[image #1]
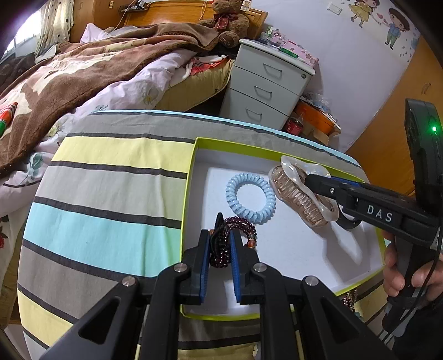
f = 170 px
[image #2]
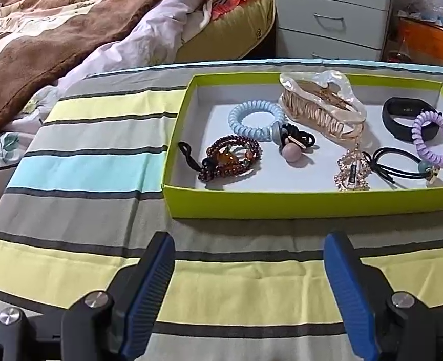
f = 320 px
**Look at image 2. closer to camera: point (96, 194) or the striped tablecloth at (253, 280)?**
The striped tablecloth at (253, 280).

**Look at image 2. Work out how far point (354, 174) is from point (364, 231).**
50 millimetres.

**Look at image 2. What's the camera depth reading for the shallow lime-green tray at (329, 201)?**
198 millimetres.

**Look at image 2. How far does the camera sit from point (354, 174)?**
234 millimetres.

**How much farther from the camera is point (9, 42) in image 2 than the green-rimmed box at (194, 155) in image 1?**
498 millimetres.

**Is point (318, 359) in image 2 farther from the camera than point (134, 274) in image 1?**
Yes.

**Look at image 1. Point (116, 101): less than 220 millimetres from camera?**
No.

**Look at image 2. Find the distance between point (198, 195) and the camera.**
203 millimetres.

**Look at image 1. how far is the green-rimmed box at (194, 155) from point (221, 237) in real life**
75 millimetres.

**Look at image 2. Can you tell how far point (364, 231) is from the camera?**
206 millimetres.

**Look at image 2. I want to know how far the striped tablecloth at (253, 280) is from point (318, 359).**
65 millimetres.

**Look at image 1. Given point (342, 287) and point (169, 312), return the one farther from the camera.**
Point (342, 287).

